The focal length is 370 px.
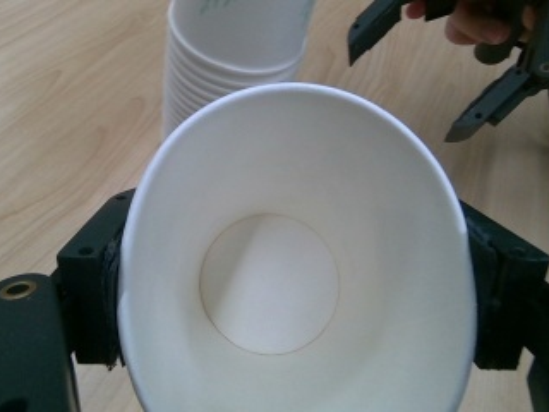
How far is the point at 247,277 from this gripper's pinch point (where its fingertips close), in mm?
18

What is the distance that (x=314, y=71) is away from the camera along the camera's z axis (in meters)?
0.358

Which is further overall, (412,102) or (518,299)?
(412,102)

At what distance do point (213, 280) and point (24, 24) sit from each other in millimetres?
305

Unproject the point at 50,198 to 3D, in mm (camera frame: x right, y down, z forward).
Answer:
(-138, -5, 218)

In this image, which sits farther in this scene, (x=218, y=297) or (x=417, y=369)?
(x=218, y=297)

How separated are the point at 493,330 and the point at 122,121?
0.850 ft

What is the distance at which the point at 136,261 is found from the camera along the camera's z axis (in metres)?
0.072

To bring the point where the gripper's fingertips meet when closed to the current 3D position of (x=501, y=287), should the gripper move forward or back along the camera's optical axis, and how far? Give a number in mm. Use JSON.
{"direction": "back", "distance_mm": 43}

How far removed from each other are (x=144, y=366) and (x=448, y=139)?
0.622 feet

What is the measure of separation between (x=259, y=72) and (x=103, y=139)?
0.135m

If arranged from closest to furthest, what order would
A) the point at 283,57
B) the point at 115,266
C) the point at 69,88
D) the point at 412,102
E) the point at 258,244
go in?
the point at 115,266
the point at 258,244
the point at 283,57
the point at 69,88
the point at 412,102

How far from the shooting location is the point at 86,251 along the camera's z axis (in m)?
0.065

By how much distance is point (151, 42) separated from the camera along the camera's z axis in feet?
1.043

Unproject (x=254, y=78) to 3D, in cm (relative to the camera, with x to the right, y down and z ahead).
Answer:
(-1.0, -6.2, 18.0)

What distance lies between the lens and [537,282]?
0.070 meters

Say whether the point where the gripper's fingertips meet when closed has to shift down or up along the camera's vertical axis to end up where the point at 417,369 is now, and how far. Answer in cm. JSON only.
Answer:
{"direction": "down", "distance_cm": 2.6}

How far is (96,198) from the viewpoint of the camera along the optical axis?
0.228 metres

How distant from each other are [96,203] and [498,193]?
326mm

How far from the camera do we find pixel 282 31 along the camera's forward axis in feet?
0.543

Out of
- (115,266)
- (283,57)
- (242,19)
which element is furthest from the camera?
(283,57)

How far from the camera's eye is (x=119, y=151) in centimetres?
25.0

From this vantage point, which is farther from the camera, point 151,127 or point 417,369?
point 151,127

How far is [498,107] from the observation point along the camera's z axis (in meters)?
0.192

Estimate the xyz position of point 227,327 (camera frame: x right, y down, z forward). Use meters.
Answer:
(-0.015, 0.038, 0.117)

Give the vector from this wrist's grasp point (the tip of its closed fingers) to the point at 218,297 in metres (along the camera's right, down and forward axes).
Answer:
(-0.017, 0.022, 0.004)

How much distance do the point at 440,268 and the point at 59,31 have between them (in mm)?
340
